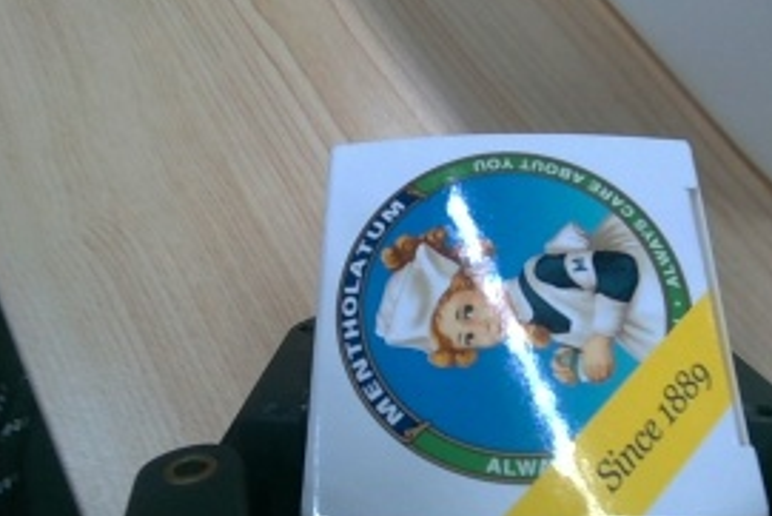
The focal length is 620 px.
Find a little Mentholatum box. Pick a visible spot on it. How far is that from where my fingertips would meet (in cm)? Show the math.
Where the fingertips would meet: pixel (486, 357), depth ≈ 11.2 cm
Little Mentholatum box: pixel (525, 400), depth ≈ 6.3 cm
Forward = object depth - fingertip depth = 6.3 - 11.2 = -4.9 cm
Right of the fingertips ≈ 0.0 cm
Down from the fingertips ≈ 0.1 cm
Total distance = √(forward² + right² + down²) = √((-4.9)² + 0.0² + 0.1²) = 4.9 cm
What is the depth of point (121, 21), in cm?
17.3
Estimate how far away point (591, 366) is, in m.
0.064
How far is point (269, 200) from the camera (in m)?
0.153
